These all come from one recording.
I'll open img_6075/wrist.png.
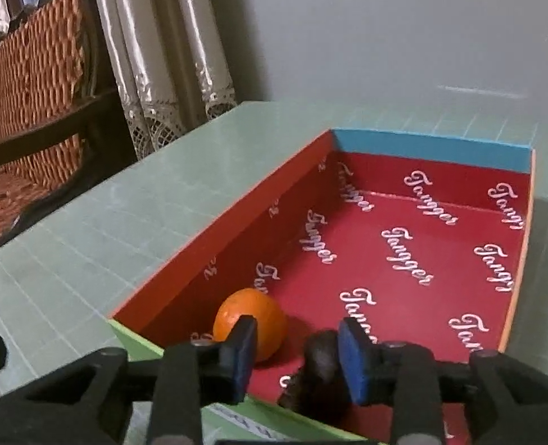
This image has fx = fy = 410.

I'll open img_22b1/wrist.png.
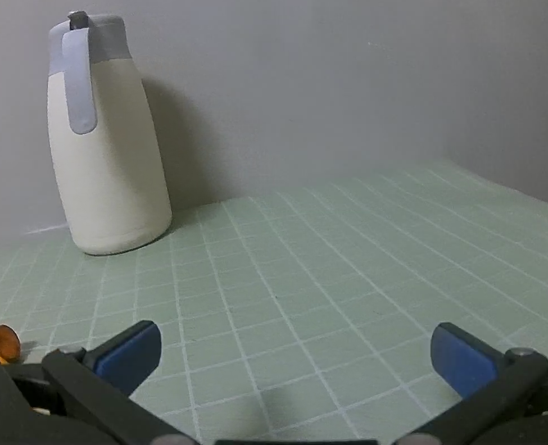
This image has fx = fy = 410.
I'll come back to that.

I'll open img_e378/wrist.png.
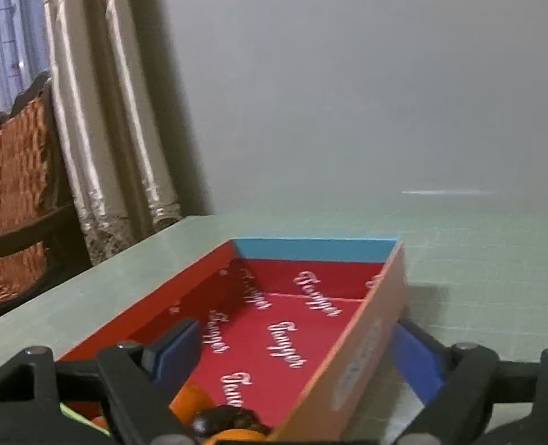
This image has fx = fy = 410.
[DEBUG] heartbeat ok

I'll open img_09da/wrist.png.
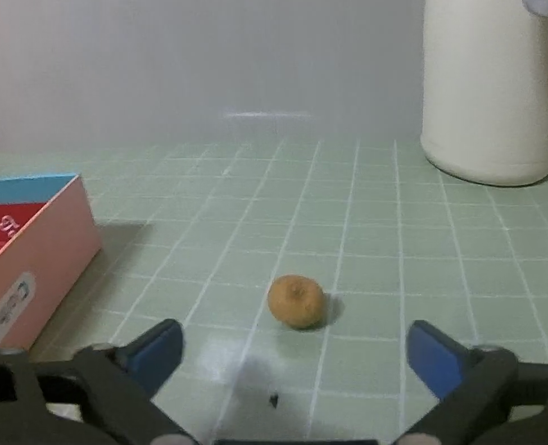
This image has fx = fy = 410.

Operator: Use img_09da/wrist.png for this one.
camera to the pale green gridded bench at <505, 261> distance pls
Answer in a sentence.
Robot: Seen from the camera, the pale green gridded bench at <505, 261> lies at a depth of 8.9 inches.
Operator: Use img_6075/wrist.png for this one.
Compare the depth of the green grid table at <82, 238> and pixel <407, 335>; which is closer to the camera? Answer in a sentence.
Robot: Depth-wise, of the green grid table at <82, 238> and pixel <407, 335>, the nearer is pixel <407, 335>.
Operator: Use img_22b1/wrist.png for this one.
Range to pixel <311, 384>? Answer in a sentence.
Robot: Pixel <311, 384> lies at roughly 8.7 inches from the camera.
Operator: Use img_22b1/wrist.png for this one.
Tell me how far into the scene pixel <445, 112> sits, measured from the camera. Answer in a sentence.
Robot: In camera coordinates, pixel <445, 112> has a depth of 25.1 inches.
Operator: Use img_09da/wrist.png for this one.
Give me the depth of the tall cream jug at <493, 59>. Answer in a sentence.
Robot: The tall cream jug at <493, 59> appears at a camera distance of 10.0 inches.
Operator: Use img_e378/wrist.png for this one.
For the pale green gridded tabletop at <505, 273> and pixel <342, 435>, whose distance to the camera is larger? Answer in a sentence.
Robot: Out of the pale green gridded tabletop at <505, 273> and pixel <342, 435>, the one further from the camera is the pale green gridded tabletop at <505, 273>.
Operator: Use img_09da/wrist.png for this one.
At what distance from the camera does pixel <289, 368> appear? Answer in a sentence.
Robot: Pixel <289, 368> sits 7.2 inches from the camera.
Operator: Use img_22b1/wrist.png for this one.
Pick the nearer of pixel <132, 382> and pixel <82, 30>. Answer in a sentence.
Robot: Of pixel <82, 30> and pixel <132, 382>, the one nearer the lens is pixel <132, 382>.
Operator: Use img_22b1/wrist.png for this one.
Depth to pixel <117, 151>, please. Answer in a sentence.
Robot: The camera is separated from pixel <117, 151> by 16.4 inches.
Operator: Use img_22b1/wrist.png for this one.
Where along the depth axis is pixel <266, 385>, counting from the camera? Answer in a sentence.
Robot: Pixel <266, 385> appears at a camera distance of 9.0 inches.
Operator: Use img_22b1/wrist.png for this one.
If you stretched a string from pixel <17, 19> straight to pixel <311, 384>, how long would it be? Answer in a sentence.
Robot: The straight-line distance between pixel <17, 19> and pixel <311, 384> is 22.9 inches.
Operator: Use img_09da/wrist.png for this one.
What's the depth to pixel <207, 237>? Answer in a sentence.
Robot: In camera coordinates, pixel <207, 237> has a depth of 11.2 inches.
